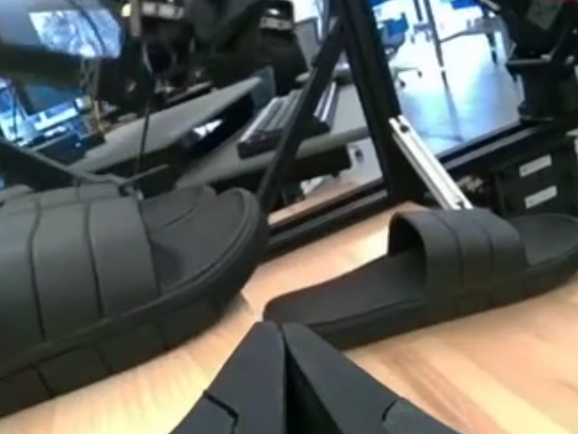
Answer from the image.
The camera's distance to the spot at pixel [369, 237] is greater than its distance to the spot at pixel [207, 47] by ten centimetres.
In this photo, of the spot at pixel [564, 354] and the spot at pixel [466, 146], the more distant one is the spot at pixel [466, 146].
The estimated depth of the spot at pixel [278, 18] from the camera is sixty-three centimetres.
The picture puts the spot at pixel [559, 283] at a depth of forty-six centimetres.
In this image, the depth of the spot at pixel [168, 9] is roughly fifty-six centimetres.
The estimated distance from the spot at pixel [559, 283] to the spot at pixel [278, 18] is thirty-eight centimetres.
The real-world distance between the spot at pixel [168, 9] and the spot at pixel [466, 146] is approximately forty-four centimetres.
